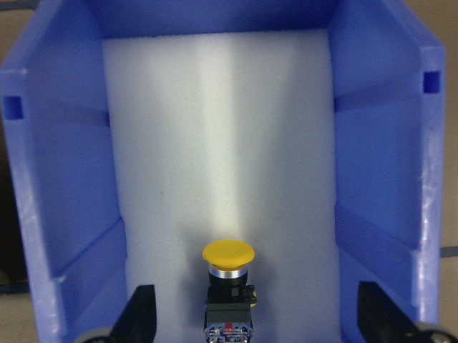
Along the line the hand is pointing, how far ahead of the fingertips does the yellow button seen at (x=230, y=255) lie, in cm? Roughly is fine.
about 8 cm
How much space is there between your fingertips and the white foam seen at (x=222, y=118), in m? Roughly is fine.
about 0.14 m
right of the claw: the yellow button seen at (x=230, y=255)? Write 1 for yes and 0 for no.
0
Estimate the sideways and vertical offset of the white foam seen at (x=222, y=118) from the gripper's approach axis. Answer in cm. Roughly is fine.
left: 2 cm, up: 9 cm
